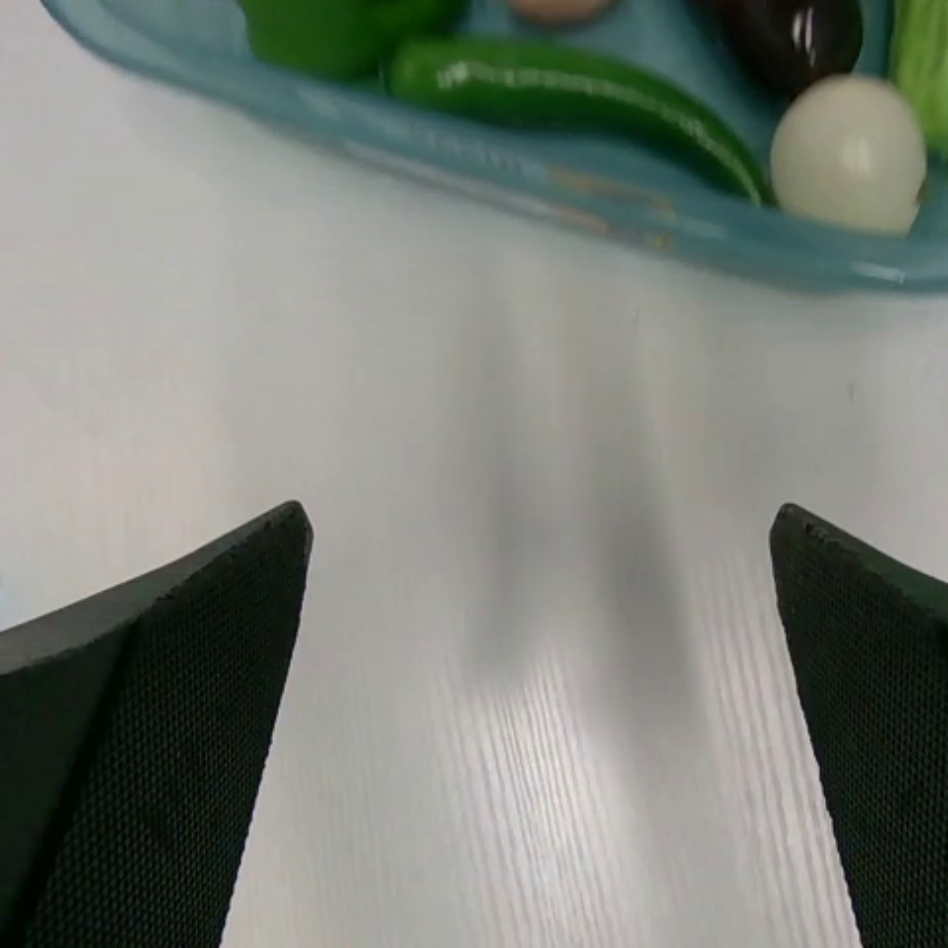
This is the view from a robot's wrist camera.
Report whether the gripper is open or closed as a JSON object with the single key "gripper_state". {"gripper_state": "open"}
Is the target, the long green vegetable seen at column 571, row 89, left or right of where the fingers are? To center on the long green vegetable seen at column 571, row 89, the arm must translate right.
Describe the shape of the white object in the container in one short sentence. It is rounded, like a ball or an egg.
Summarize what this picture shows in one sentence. Two dark, textured gripper fingers are held apart over a pale, finely ridged surface, with part of a blue container holding green, dark and white vegetable-like items at the top.
